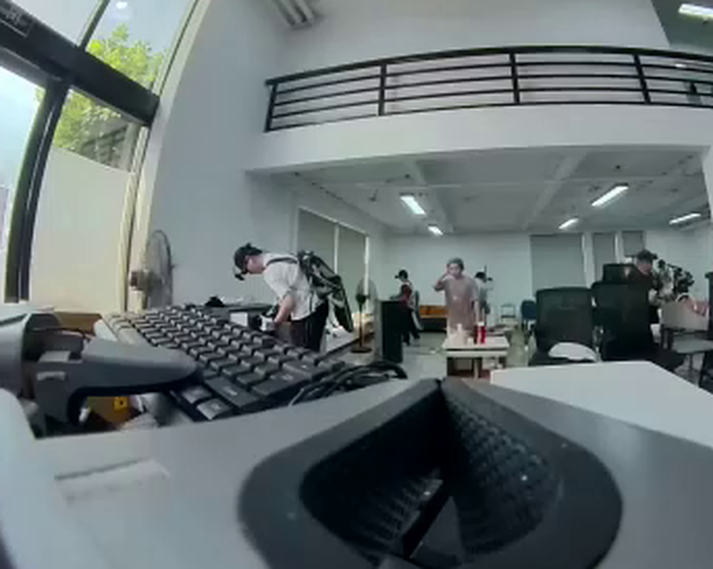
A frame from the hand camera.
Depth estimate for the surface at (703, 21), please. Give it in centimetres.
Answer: Depth: 175.4 centimetres.
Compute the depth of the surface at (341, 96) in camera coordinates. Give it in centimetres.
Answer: Approximately 331.5 centimetres.
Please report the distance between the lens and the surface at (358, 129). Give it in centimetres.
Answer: It's 303.1 centimetres away.
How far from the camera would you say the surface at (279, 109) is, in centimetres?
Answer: Depth: 365.9 centimetres.
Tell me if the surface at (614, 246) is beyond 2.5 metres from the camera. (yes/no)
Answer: Yes.
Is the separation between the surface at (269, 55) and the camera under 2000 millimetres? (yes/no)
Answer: No.
